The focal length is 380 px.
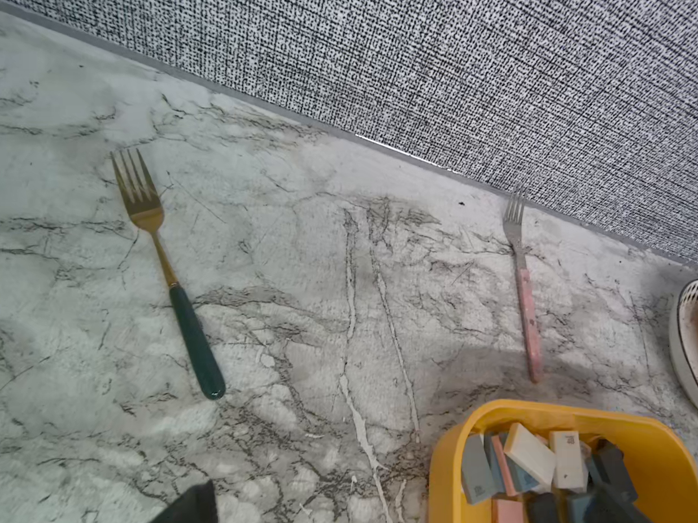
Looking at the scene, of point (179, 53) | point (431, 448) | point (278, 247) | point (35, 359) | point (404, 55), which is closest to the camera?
point (35, 359)

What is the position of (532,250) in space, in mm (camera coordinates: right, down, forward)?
(214, -11, 419)

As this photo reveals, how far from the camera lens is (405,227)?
1.254 ft

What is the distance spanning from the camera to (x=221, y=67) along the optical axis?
0.404 meters

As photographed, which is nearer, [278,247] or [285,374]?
[285,374]

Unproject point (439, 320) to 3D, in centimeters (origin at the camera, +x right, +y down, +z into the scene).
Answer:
(8.7, 5.3, 34.8)

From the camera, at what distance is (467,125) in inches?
16.46

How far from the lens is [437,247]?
383mm

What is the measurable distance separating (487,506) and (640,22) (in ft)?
1.346

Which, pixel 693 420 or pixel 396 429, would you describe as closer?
pixel 396 429

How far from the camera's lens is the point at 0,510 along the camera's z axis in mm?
223

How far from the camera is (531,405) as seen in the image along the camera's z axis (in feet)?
0.861

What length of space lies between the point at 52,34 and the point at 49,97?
6.5 cm

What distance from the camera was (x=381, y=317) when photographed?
13.10 inches

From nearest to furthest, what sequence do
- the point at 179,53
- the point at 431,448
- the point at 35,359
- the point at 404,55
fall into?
the point at 35,359, the point at 431,448, the point at 404,55, the point at 179,53

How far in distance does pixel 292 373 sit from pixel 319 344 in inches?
1.17

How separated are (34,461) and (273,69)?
34.8cm

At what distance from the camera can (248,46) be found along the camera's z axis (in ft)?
1.270

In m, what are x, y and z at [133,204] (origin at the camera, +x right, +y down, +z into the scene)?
(-0.162, -0.039, 0.314)

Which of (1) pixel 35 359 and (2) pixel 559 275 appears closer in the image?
(1) pixel 35 359

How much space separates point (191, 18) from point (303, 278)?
0.247 meters

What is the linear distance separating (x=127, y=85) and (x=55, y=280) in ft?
0.574

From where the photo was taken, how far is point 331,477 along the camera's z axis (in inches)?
10.57
